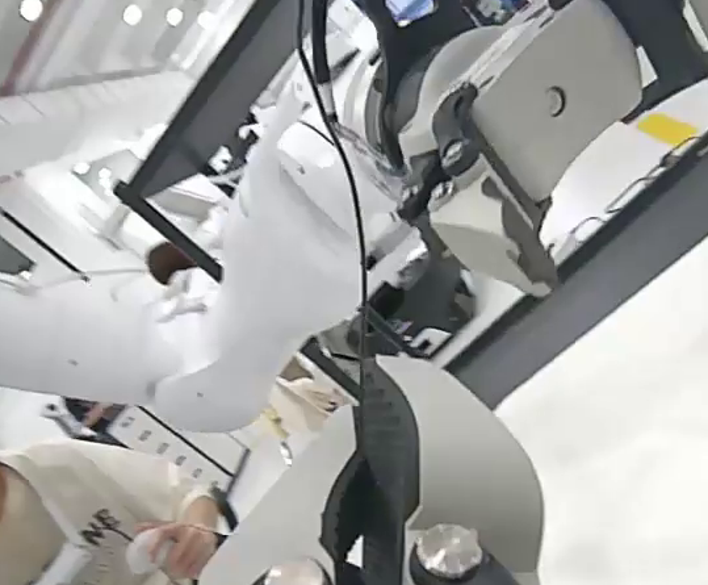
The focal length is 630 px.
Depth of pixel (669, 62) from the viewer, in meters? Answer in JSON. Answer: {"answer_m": 0.193}
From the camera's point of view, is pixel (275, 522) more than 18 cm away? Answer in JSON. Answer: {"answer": false}
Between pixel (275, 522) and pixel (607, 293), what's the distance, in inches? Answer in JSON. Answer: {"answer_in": 35.5}
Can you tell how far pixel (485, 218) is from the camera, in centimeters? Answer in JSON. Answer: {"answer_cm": 20.3}
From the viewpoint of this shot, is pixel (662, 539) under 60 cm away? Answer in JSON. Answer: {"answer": true}
